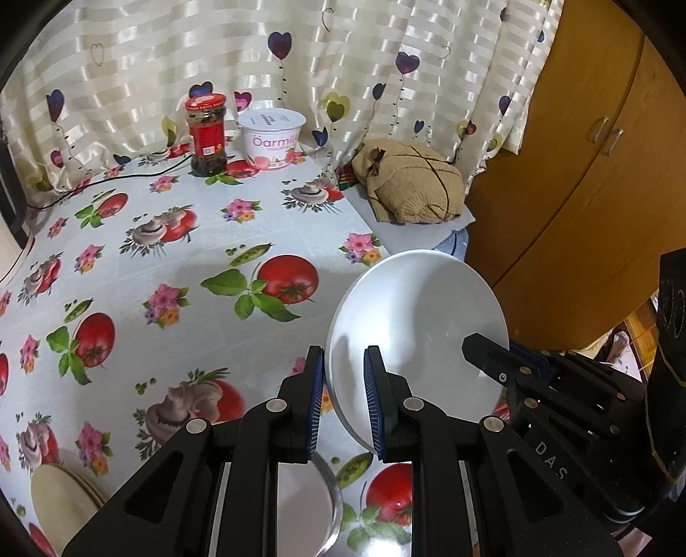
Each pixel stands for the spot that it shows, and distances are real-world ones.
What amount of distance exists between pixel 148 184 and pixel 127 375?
0.336 m

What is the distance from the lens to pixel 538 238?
66.2cm

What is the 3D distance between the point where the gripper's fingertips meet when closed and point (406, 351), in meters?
0.059

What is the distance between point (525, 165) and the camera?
612 mm

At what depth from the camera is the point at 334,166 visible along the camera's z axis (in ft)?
2.068

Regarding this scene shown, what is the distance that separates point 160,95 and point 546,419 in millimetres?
621

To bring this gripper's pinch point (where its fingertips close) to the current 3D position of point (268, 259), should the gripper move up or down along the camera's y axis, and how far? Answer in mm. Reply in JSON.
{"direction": "up", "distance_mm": 67}

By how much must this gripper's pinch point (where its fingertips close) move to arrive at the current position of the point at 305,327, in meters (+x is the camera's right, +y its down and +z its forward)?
(-0.035, 0.004, 0.128)

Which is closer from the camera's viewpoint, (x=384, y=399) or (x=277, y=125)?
(x=384, y=399)

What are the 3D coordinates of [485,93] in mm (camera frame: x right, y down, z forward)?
(408, -550, 507)

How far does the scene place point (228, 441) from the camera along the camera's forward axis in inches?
2.54

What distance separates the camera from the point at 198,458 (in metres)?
0.051

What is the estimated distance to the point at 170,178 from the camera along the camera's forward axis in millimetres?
358

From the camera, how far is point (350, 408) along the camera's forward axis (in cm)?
12.4

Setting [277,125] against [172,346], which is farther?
[277,125]

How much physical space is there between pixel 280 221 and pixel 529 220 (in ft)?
2.541

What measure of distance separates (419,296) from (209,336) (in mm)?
195

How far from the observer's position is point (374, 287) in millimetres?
150

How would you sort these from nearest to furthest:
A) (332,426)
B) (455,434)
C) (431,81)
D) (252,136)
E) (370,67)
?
(455,434), (332,426), (252,136), (370,67), (431,81)

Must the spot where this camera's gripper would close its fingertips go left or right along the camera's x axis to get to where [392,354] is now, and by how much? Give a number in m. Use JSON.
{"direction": "right", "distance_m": 0.034}

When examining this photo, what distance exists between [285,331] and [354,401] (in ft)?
0.447

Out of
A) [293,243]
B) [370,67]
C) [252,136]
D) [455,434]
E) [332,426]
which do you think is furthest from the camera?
[370,67]

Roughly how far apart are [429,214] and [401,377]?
53.2cm

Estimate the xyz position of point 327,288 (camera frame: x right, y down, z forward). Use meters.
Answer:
(-0.015, 0.000, 0.291)

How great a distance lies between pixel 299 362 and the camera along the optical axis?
9.33 inches

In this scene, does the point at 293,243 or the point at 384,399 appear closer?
the point at 384,399

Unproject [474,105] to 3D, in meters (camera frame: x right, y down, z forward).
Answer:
(0.387, -0.531, 0.559)
